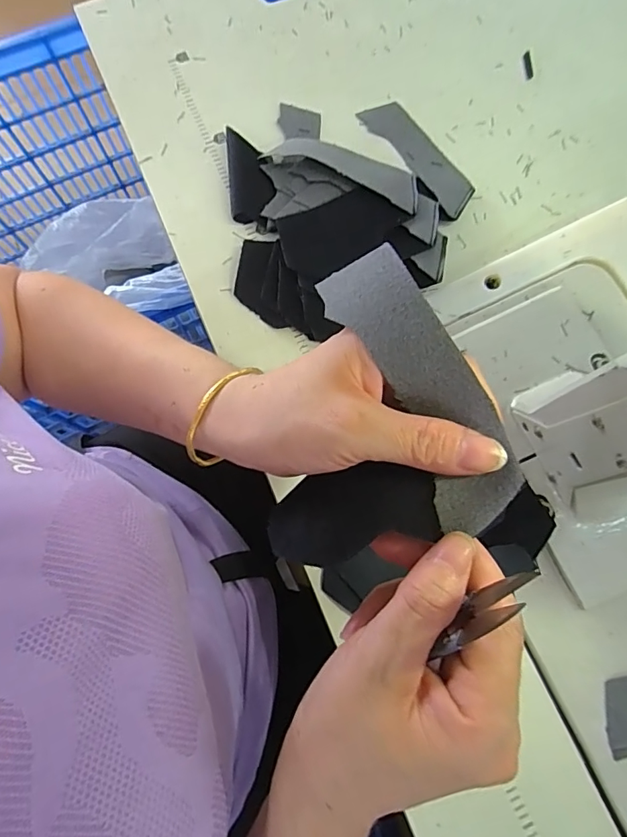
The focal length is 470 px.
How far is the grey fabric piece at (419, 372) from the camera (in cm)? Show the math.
Opposite edges: (355, 260), (495, 521)
True span: about 12.2 cm
Span in the image = sqrt((495 - 355)^2 + (521 - 260)^2) = 296 px
Depth = focal length * true span / span in the image = 470 * 12.2 / 296 = 19.4 cm
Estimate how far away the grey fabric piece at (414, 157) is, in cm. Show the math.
Opposite edges: (375, 107), (464, 208)
True span: about 11.4 cm
Span in the image = sqrt((464 - 375)^2 + (208 - 107)^2) = 135 px
Depth = focal length * true span / span in the image = 470 * 11.4 / 135 = 39.7 cm
